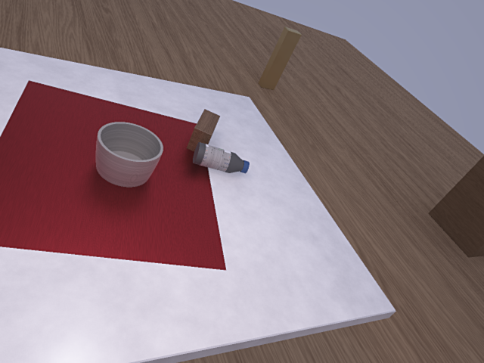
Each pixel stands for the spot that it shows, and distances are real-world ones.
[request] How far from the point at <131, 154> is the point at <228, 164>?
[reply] 21.5 centimetres
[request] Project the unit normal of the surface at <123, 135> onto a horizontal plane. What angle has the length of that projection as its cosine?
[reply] 6°
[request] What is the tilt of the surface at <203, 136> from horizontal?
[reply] 89°
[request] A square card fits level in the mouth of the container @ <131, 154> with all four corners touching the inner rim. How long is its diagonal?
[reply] 11.4 centimetres
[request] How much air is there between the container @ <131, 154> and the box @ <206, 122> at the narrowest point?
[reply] 12.7 centimetres
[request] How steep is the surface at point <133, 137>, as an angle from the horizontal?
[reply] 84°
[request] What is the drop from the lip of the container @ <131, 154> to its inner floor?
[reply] 6.5 centimetres
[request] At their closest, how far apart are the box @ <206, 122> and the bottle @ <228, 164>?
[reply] 0.8 centimetres
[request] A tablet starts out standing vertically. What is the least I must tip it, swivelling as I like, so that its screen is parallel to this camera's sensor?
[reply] 34°
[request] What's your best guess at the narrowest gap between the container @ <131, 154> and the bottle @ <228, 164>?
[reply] 10.2 centimetres
